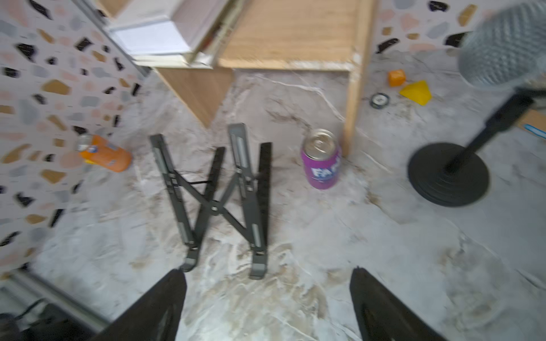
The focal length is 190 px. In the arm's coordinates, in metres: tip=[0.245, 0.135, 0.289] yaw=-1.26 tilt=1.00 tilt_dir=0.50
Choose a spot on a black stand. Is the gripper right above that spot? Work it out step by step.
Black stand: at (254, 194)
Spot straight below the gripper: (316, 281)
Gap right in the picture ≈ -0.080 m
Gap up in the picture ≈ 0.119 m
Picture right, in the arm's axes = (cos(yaw), sin(yaw)) = (cos(-1.26), sin(-1.26)) = (0.306, -0.952)
Picture up, in the arm's axes = (-sin(yaw), cos(yaw)) = (0.952, 0.306)
Move = gap right · picture right + gap up · picture up = -0.080 · (0.306, -0.952) + 0.119 · (0.952, 0.306) = (0.089, 0.113) m
Target = tip + move = (0.245, 0.135) + (0.089, 0.113) = (0.334, 0.248) m
Distance to move = √(0.089² + 0.113²) = 0.144 m
Lined up (within 0.02 m)? 0.144 ≥ 0.02, so no
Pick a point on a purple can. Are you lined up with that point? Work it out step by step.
Purple can: at (321, 151)
Spot straight below the gripper: (316, 281)
Gap right in the picture ≈ 0.036 m
Gap up in the picture ≈ 0.167 m
Picture right, in the arm's axes = (cos(yaw), sin(yaw)) = (cos(-1.26), sin(-1.26)) = (0.306, -0.952)
Picture up, in the arm's axes = (-sin(yaw), cos(yaw)) = (0.952, 0.306)
Move = gap right · picture right + gap up · picture up = 0.036 · (0.306, -0.952) + 0.167 · (0.952, 0.306) = (0.170, 0.017) m
Target = tip + move = (0.245, 0.135) + (0.170, 0.017) = (0.415, 0.152) m
Distance to move = √(0.170² + 0.017²) = 0.171 m
Lined up (within 0.02 m)? 0.171 ≥ 0.02, so no
